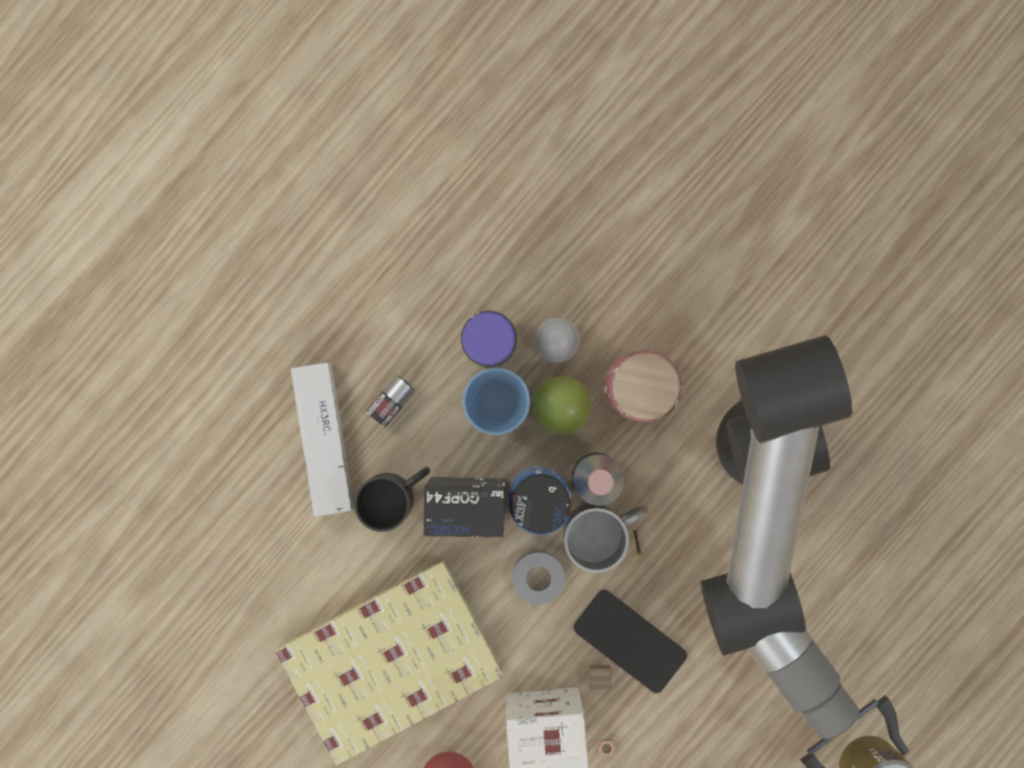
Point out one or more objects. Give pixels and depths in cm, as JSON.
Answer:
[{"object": "bottle", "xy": [597, 478], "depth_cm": 197.6}, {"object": "jar", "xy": [643, 386], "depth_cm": 197.5}]

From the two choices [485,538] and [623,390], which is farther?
[485,538]

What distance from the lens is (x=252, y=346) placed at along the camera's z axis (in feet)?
6.932

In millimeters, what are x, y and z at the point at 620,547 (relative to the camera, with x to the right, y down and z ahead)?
(137, 207, 2082)

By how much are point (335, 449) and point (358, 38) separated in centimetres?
52.7

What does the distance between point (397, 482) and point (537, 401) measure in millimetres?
202

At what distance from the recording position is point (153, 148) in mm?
2112

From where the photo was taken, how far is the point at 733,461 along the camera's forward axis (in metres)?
2.078

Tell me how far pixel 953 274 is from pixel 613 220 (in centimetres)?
44.1

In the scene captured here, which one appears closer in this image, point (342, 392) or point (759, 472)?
point (759, 472)

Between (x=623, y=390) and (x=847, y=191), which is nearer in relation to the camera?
(x=623, y=390)

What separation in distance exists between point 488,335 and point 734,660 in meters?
0.536

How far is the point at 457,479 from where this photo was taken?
206.7cm

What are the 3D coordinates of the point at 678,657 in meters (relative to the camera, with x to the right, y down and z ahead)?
(0.213, 0.350, 2.106)

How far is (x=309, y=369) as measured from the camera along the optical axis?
81.64 inches

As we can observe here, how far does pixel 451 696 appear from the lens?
2080mm

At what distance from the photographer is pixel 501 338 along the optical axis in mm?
1978

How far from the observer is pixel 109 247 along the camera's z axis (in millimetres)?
2112
